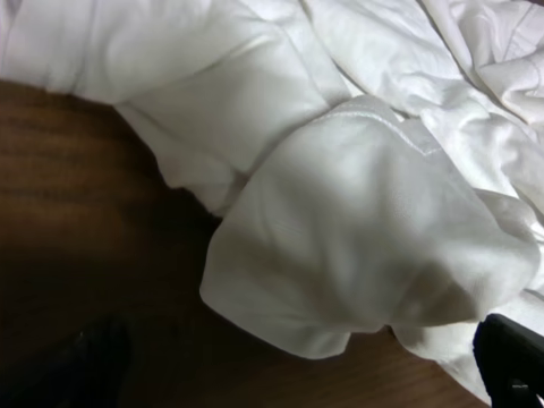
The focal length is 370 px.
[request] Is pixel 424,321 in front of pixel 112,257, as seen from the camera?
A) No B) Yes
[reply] B)
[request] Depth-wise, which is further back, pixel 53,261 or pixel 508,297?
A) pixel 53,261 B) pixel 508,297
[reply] A)
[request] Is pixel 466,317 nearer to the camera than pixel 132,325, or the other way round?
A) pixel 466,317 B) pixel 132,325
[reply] A)
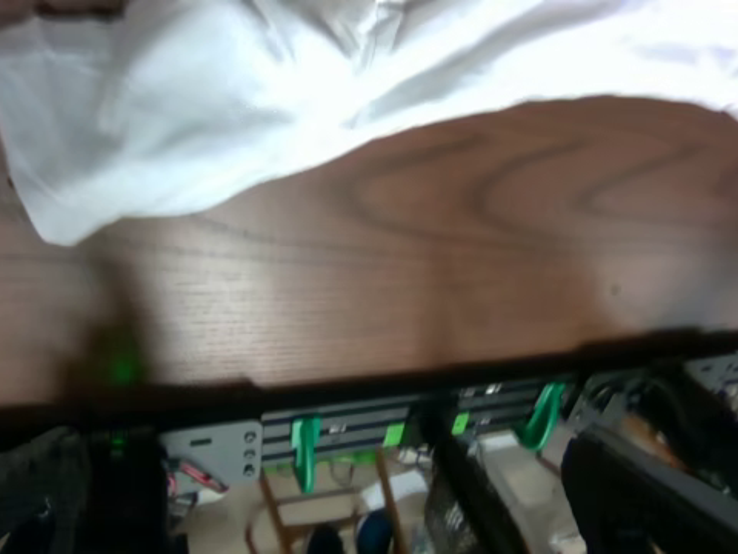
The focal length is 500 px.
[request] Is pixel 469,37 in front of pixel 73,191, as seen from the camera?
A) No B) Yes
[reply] A)
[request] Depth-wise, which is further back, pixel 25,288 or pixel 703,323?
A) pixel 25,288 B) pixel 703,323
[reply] B)
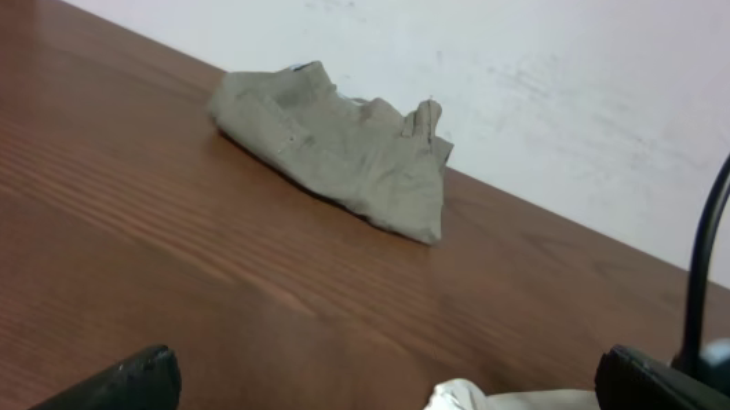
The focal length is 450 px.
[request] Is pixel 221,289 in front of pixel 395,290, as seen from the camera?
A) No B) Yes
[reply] B)
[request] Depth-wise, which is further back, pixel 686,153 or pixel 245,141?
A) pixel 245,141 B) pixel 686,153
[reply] B)
